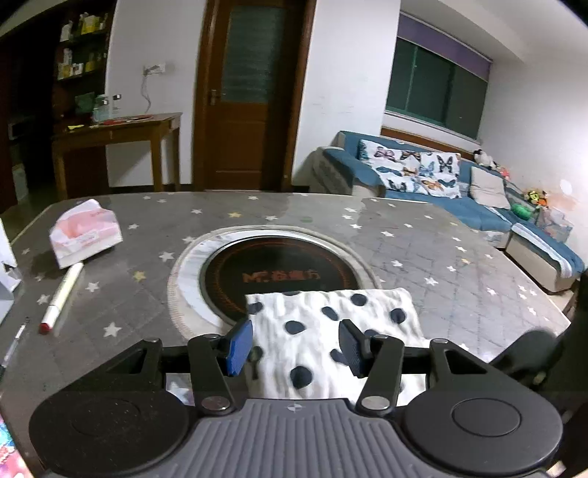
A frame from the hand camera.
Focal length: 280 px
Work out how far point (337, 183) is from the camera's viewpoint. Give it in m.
1.74
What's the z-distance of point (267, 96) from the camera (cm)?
204
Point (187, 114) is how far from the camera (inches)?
71
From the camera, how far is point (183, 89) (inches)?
66
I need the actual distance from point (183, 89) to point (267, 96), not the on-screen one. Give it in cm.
73
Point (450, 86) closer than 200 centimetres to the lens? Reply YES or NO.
NO.
